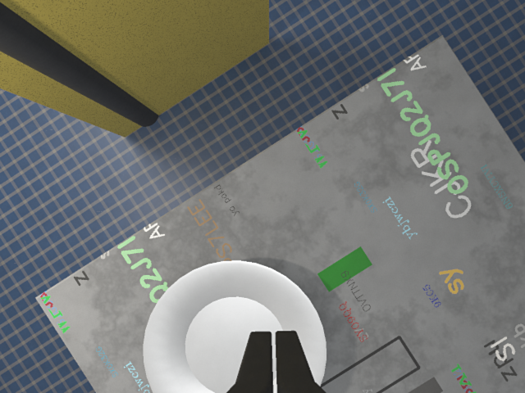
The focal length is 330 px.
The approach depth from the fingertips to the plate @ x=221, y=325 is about 241 mm.
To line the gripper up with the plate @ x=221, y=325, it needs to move 52 mm left.
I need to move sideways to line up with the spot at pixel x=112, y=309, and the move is 169 mm left.
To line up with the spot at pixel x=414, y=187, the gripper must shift right.
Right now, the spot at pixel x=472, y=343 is 342 mm from the gripper tips.
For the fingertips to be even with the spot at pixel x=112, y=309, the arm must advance 246 mm.
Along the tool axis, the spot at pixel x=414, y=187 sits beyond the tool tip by 248 mm.
